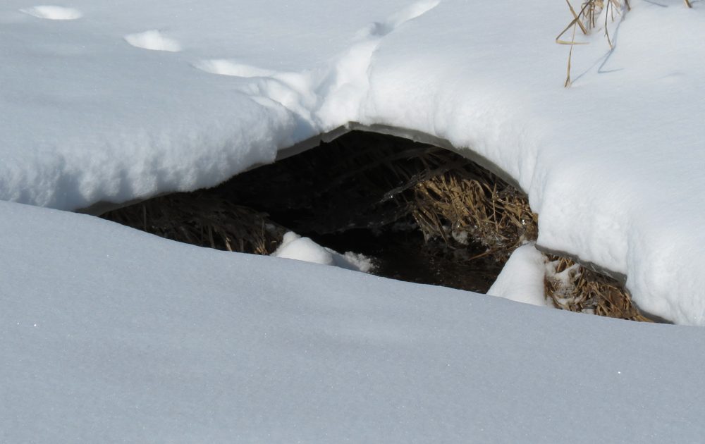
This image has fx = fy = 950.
Which one's further back, the hole in snow or the dried grass clump at (202, 222)?
the hole in snow
